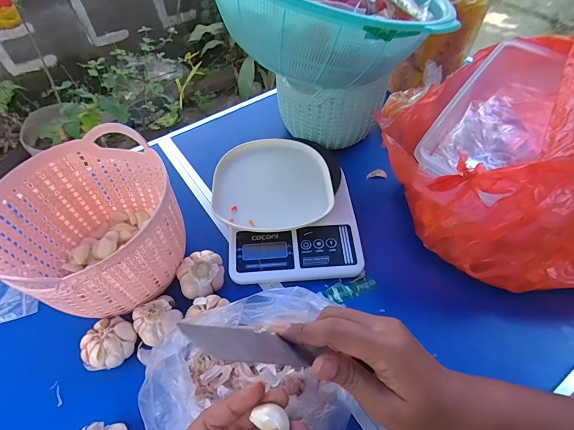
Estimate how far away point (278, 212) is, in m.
0.427
